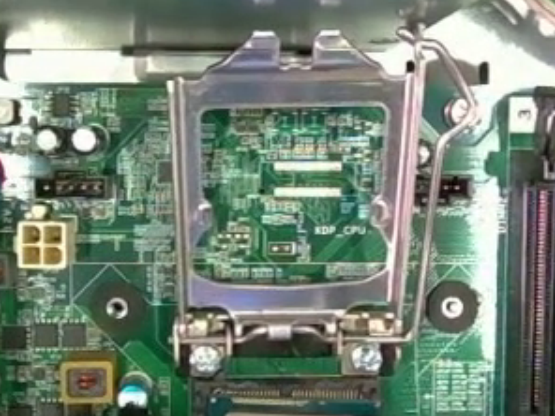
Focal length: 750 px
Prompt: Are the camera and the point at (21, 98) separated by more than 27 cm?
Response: no

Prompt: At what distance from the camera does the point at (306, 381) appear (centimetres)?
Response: 16.7 cm

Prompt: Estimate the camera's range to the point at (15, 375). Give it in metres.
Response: 0.162 m

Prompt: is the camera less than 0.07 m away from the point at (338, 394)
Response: no

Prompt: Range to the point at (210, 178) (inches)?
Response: 6.5 in

